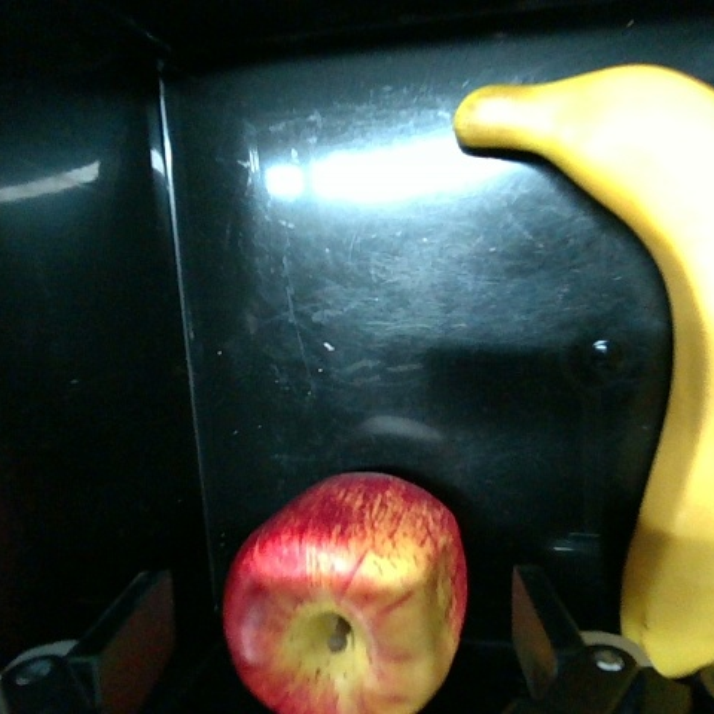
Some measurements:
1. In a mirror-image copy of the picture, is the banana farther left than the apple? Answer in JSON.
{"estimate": "yes"}
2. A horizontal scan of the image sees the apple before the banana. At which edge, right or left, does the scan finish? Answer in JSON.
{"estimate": "right"}
